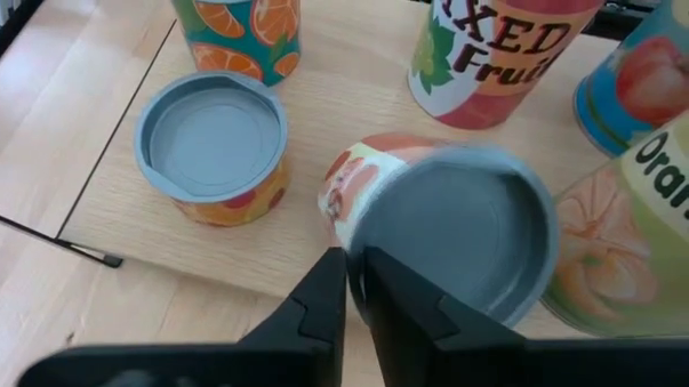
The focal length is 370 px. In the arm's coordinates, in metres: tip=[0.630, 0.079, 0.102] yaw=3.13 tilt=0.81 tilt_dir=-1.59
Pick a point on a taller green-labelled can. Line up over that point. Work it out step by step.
Taller green-labelled can: pixel (240, 32)
Where the gripper would land: (343, 319)
Gap right in the picture: about -0.048 m
Gap up in the picture: about 0.112 m
Picture right, in the arm's axes = (cos(yaw), sin(yaw)) = (cos(3.13), sin(3.13)) = (-1.000, 0.012)
Picture up, in the arm's axes = (-sin(yaw), cos(yaw)) = (-0.012, -1.000)
Move = gap right * picture right + gap up * picture up = -0.048 * (-1.000, 0.012) + 0.112 * (-0.012, -1.000) = (0.047, -0.113) m
Goal = tip + move = (0.630, 0.079) + (0.047, -0.113) = (0.677, -0.034) m
Distance to move = sqrt(0.047^2 + (-0.113)^2) = 0.122 m
Already lined up (within 0.02 m)? 0.122 >= 0.02, so no
